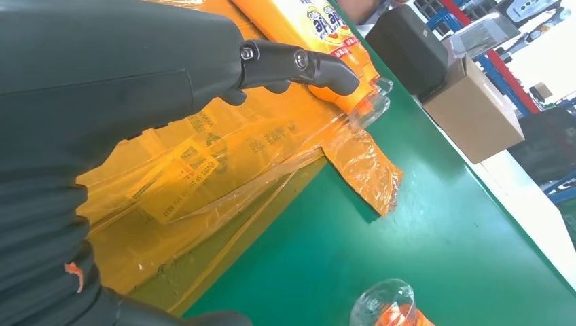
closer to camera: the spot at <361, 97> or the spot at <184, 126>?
Depth-wise, of the spot at <361, 97> and the spot at <184, 126>, the nearer is the spot at <184, 126>.
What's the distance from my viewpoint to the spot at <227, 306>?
The image puts the spot at <227, 306> at a depth of 200 mm.
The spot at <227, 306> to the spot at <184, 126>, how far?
The spot at <227, 306> and the spot at <184, 126> sit about 151 mm from each other.
